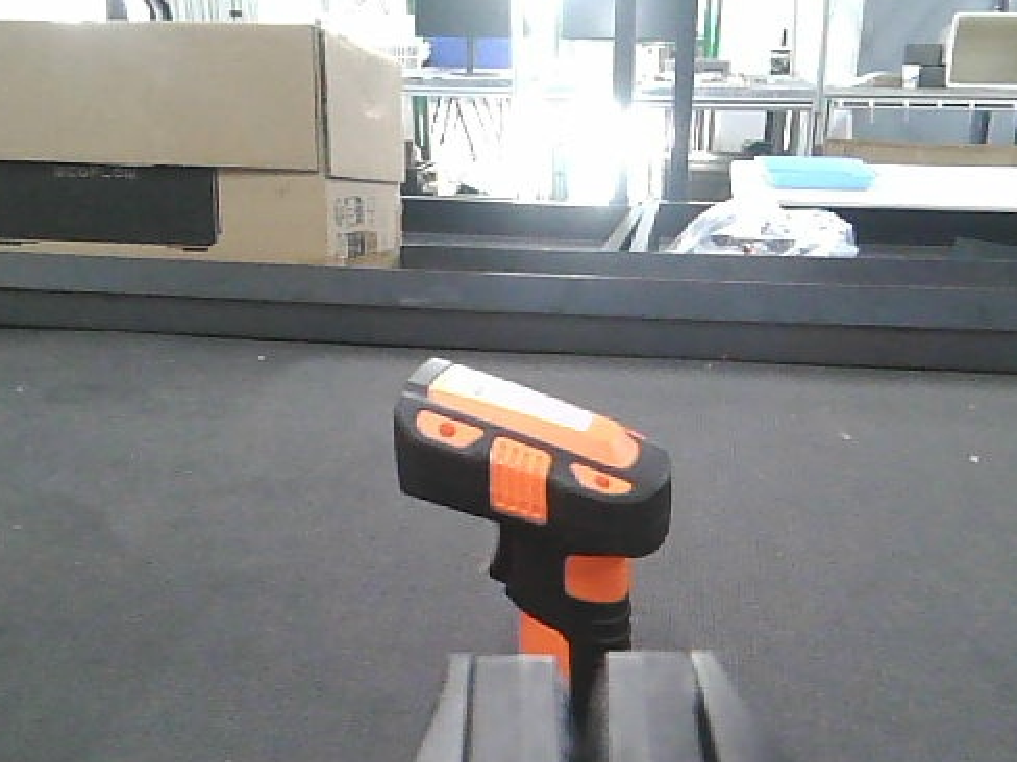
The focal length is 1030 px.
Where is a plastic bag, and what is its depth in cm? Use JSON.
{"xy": [734, 225], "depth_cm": 169.7}
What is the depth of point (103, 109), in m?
1.007
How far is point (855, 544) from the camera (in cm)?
65.7
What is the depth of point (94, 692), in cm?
51.7
